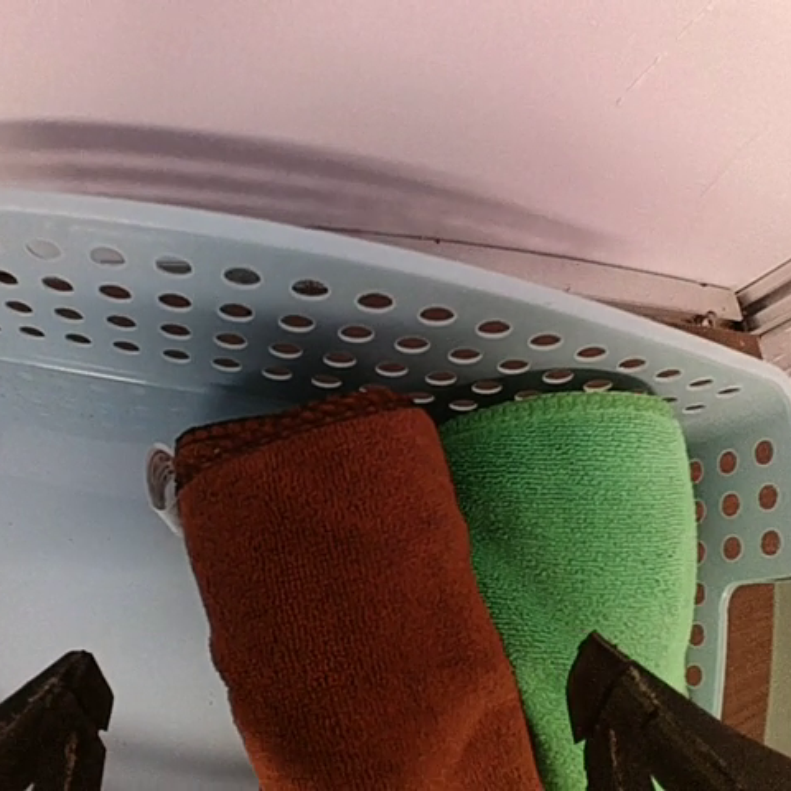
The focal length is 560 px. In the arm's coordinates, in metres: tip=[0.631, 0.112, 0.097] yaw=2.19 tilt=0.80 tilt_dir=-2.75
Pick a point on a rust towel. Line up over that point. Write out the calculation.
Rust towel: pixel (363, 666)
Where the gripper would land: (330, 683)
Offset right in the picture ~ 0.007 m
Offset up in the picture ~ 0.003 m
Picture right, in the arm's axes = (cos(yaw), sin(yaw)) = (cos(2.19), sin(2.19)) = (-0.580, 0.814)
Picture up, in the arm's axes = (-sin(yaw), cos(yaw)) = (-0.814, -0.580)
Move = offset right * picture right + offset up * picture up = 0.007 * (-0.580, 0.814) + 0.003 * (-0.814, -0.580) = (-0.007, 0.004) m
Target = tip + move = (0.631, 0.112) + (-0.007, 0.004) = (0.624, 0.116) m
Length of the move = sqrt((-0.007)**2 + 0.004**2) = 0.008 m
Lined up before the move (within 0.02 m)? 0.008 < 0.02, so yes
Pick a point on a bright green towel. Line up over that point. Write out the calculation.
Bright green towel: pixel (572, 482)
Where the gripper would land: (330, 683)
Offset right in the picture ~ 0.063 m
Offset up in the picture ~ 0.042 m
Picture right, in the arm's axes = (cos(yaw), sin(yaw)) = (cos(2.19), sin(2.19)) = (-0.580, 0.814)
Picture up, in the arm's axes = (-sin(yaw), cos(yaw)) = (-0.814, -0.580)
Move = offset right * picture right + offset up * picture up = 0.063 * (-0.580, 0.814) + 0.042 * (-0.814, -0.580) = (-0.071, 0.027) m
Target = tip + move = (0.631, 0.112) + (-0.071, 0.027) = (0.560, 0.139) m
Length of the move = sqrt((-0.071)**2 + 0.027**2) = 0.076 m
Lined up before the move (within 0.02 m)? 0.076 >= 0.02, so no
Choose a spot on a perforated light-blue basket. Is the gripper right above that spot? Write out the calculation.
Perforated light-blue basket: pixel (0, 345)
Where the gripper would land: (330, 683)
Offset right in the picture ~ -0.095 m
Offset up in the picture ~ 0.087 m
Picture right, in the arm's axes = (cos(yaw), sin(yaw)) = (cos(2.19), sin(2.19)) = (-0.580, 0.814)
Picture up, in the arm's axes = (-sin(yaw), cos(yaw)) = (-0.814, -0.580)
Move = offset right * picture right + offset up * picture up = -0.095 * (-0.580, 0.814) + 0.087 * (-0.814, -0.580) = (-0.016, -0.128) m
Target = tip + move = (0.631, 0.112) + (-0.016, -0.128) = (0.615, -0.016) m
Length of the move = sqrt((-0.016)**2 + (-0.128)**2) = 0.129 m
Lined up (within 0.02 m)? 0.129 >= 0.02, so no
